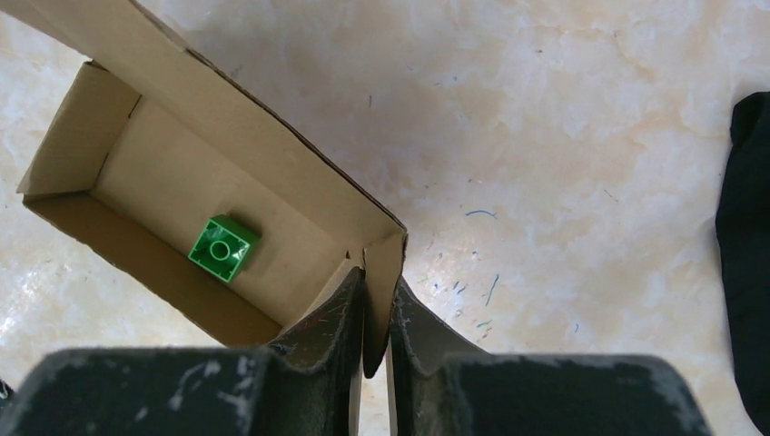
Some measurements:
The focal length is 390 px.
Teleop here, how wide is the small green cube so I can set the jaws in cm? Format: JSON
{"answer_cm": 3.3}
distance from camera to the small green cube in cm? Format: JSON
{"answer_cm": 26.6}
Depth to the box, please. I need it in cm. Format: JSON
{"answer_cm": 26.8}
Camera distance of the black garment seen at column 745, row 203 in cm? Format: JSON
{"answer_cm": 24.7}
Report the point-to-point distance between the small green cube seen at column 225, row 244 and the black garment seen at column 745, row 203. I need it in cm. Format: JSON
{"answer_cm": 33.9}
